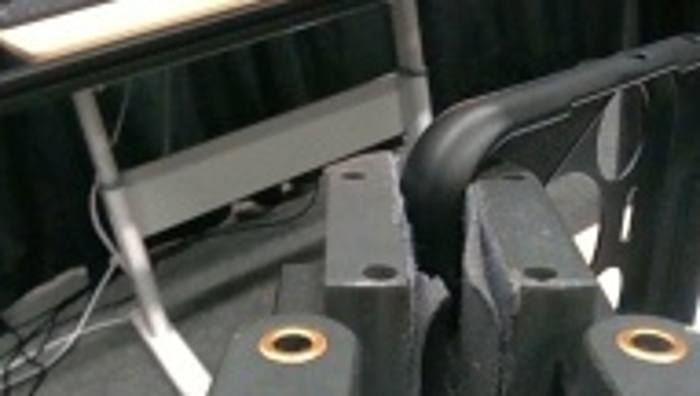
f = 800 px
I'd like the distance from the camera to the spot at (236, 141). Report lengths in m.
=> Approx. 1.81 m
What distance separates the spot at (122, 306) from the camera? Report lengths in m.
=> Approx. 1.96 m
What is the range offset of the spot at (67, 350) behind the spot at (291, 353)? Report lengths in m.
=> Approx. 1.74 m
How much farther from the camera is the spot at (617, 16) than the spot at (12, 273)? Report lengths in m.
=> Approx. 0.80 m
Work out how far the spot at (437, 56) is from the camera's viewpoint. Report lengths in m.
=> Approx. 2.48 m
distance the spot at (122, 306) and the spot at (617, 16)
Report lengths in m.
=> Approx. 1.94 m
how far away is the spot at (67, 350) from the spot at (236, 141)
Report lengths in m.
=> Approx. 0.62 m
